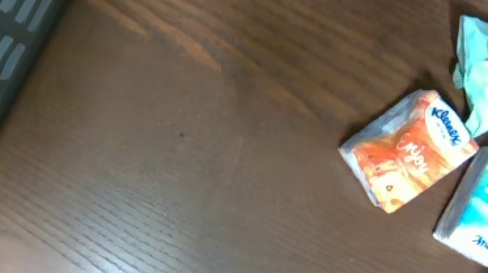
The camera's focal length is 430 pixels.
The breadth of the orange pack seen at (412, 145) is about 7.5 cm.
The orange pack seen at (412, 145) sits 27.4 cm from the camera.
